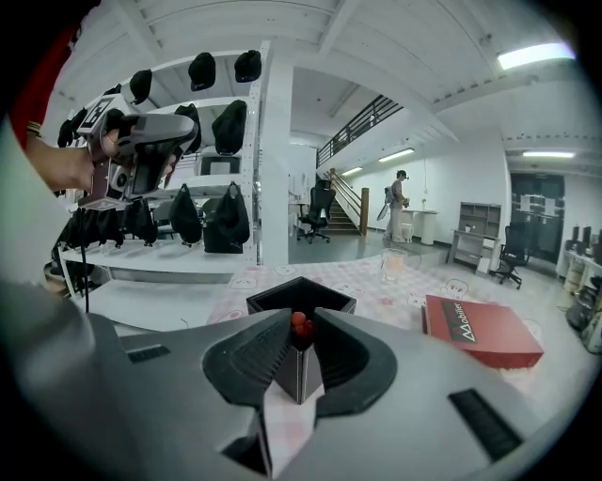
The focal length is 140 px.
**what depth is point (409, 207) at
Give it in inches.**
128.7 inches

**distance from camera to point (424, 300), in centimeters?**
29.3 centimeters

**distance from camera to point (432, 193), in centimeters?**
262.0 centimeters

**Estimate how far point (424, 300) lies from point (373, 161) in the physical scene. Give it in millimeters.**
5285 millimeters

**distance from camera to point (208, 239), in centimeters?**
75.3 centimeters

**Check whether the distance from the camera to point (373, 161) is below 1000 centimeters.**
yes

